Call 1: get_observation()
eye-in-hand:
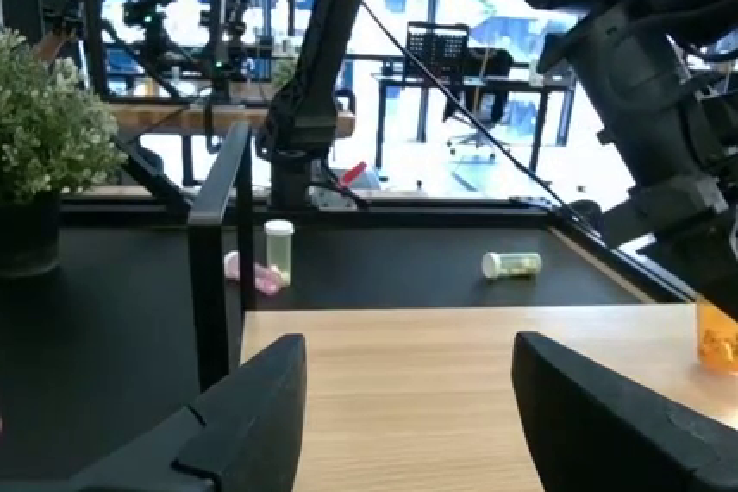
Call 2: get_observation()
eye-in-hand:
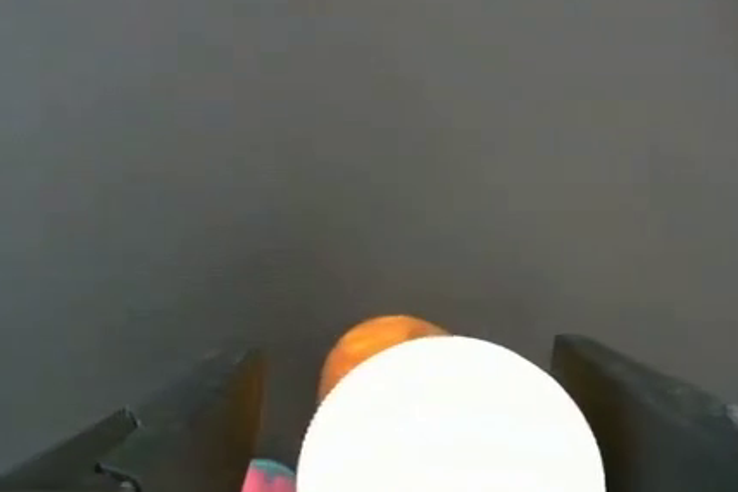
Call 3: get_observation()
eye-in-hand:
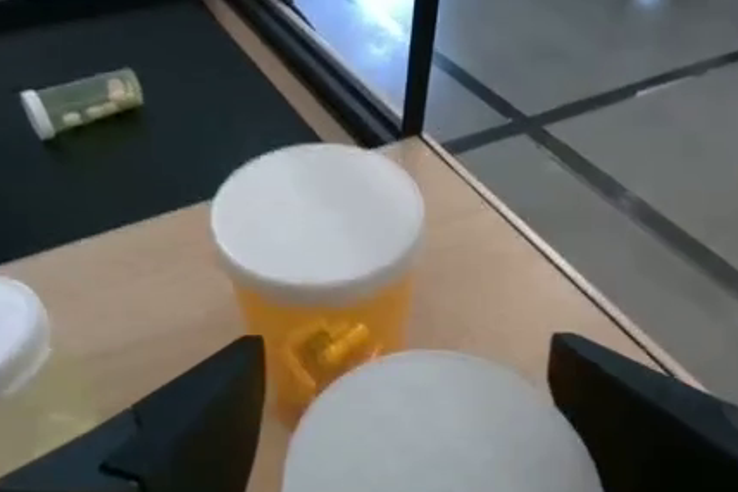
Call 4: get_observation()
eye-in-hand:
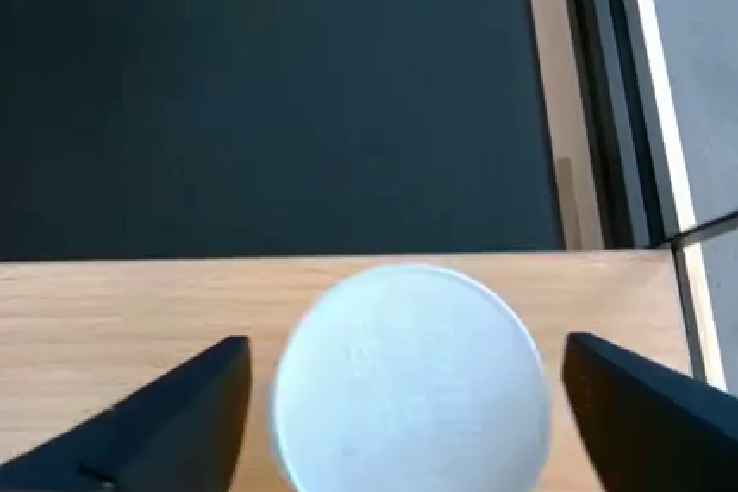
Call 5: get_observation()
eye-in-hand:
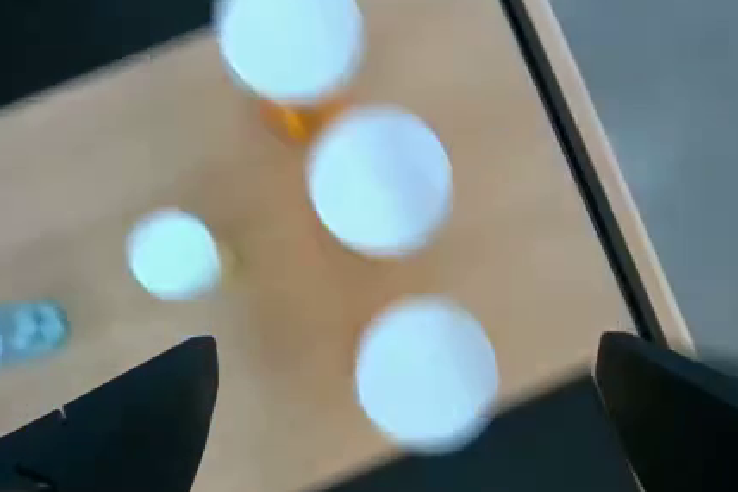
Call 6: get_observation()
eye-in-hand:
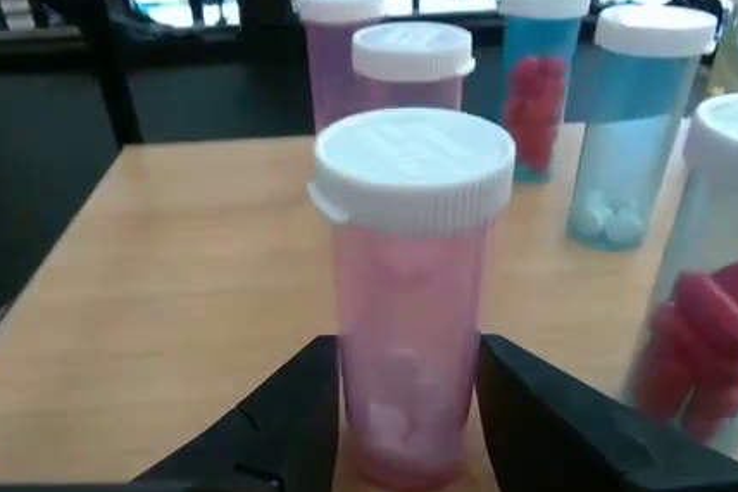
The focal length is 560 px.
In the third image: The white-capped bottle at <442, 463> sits 3.1cm from the gripper's fingertips.
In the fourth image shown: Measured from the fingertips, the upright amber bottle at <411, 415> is 1.9cm away.
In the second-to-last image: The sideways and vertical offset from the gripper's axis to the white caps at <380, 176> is 0.7cm to the left and 2.1cm up.
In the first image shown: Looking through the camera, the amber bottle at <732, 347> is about 35.1cm away.
